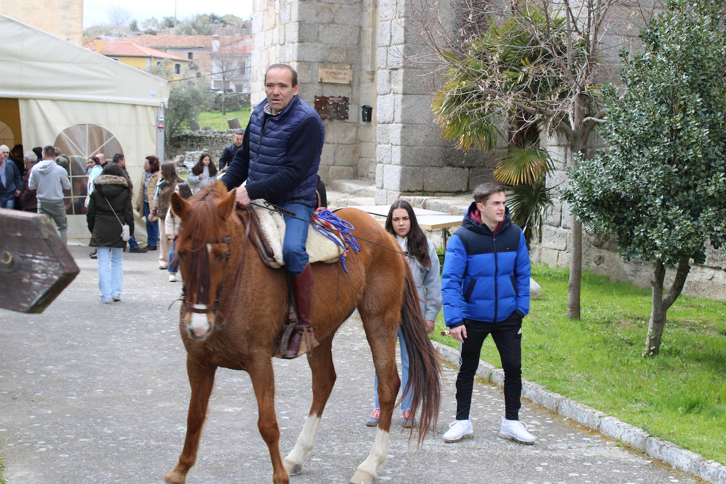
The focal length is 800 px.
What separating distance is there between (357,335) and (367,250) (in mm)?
4310

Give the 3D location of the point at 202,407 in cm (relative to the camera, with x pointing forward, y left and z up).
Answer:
(460, 93, -95)

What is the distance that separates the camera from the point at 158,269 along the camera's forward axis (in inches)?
552

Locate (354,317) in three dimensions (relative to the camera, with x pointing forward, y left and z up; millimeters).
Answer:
(10693, 120, -1015)

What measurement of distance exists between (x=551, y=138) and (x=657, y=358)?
17.0 feet

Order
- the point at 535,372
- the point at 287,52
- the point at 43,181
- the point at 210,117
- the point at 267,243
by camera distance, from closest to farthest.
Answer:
the point at 267,243, the point at 535,372, the point at 43,181, the point at 287,52, the point at 210,117

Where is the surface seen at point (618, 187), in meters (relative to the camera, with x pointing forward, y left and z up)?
(7.41, -2.36, 0.51)

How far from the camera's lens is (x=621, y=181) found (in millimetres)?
7425

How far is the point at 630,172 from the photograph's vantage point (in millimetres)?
7362

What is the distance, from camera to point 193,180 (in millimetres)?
14952

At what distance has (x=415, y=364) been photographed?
556 centimetres

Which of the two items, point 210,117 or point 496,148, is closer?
point 496,148

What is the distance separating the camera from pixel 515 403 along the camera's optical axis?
5.87 meters

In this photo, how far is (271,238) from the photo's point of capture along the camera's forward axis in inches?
179

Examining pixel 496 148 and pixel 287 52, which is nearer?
pixel 496 148

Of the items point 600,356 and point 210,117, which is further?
point 210,117

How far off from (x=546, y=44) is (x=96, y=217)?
253 inches

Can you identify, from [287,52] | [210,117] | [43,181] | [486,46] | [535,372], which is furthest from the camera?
[210,117]

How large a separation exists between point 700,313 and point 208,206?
24.9ft

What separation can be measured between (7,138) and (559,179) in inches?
538

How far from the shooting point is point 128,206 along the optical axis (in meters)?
11.4

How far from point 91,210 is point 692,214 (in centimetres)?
790

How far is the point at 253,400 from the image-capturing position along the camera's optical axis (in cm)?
676
